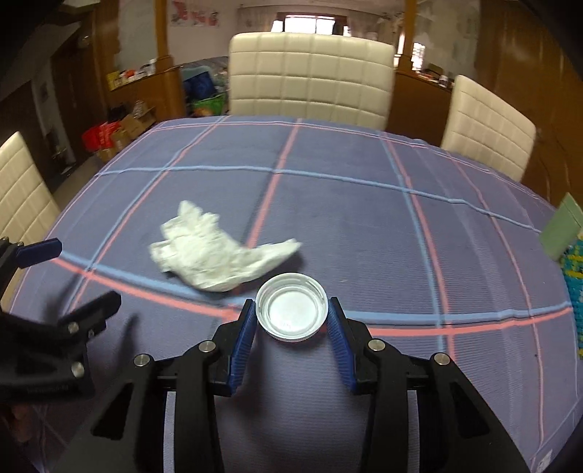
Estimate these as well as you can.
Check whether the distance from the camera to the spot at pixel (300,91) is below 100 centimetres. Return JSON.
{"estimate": true}
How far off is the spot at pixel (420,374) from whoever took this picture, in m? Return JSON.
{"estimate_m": 0.06}
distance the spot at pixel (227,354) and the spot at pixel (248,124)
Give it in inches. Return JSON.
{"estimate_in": 15}
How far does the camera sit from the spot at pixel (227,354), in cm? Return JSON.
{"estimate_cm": 7}
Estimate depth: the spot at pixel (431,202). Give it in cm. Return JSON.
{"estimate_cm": 23}
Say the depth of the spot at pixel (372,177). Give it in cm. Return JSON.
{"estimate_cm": 25}
